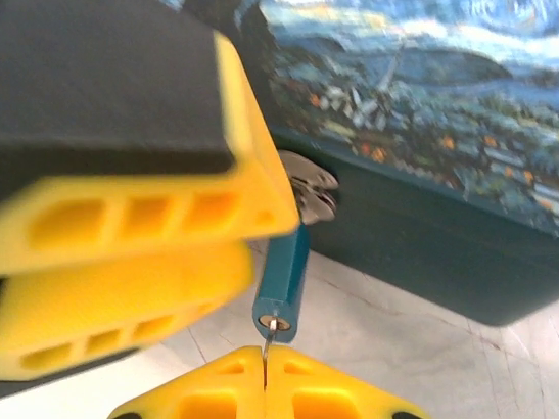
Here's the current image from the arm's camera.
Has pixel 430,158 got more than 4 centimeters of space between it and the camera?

Yes

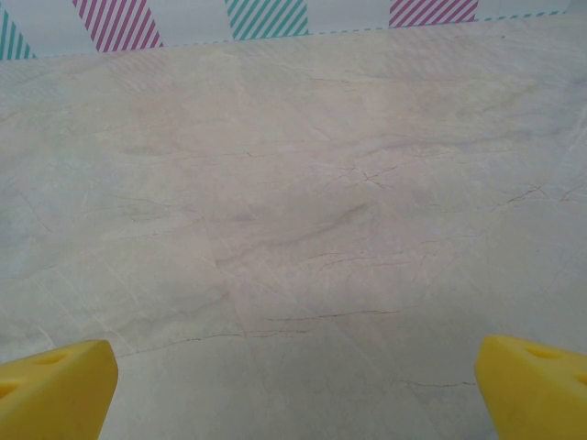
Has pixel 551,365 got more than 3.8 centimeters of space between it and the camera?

Yes

